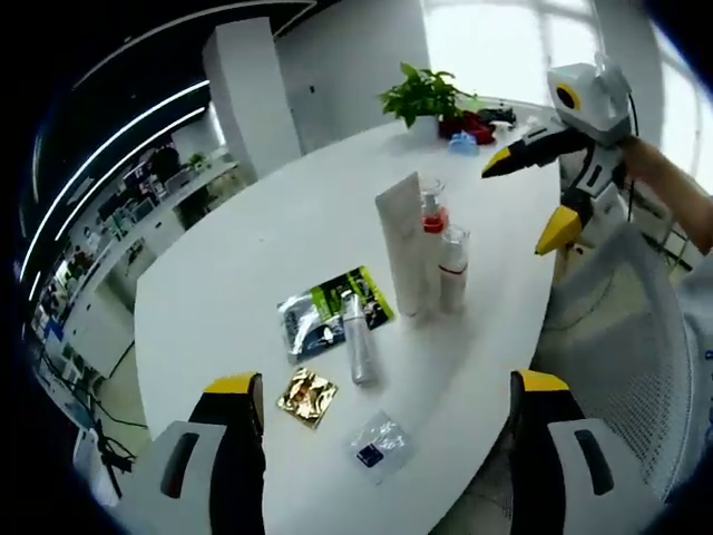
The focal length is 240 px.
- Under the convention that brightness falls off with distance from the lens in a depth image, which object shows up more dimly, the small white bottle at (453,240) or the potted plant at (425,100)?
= the potted plant
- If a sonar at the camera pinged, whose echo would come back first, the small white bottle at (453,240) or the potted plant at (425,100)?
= the small white bottle
